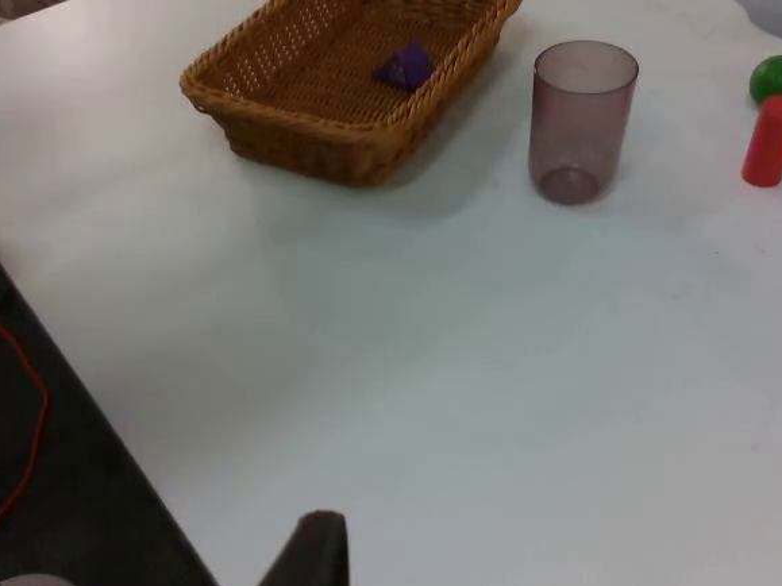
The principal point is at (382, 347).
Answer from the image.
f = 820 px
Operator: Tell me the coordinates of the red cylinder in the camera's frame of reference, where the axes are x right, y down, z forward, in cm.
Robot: (28.0, -16.3, 58.2)
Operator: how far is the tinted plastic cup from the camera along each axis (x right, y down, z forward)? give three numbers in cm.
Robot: (14.3, -19.3, 59.2)
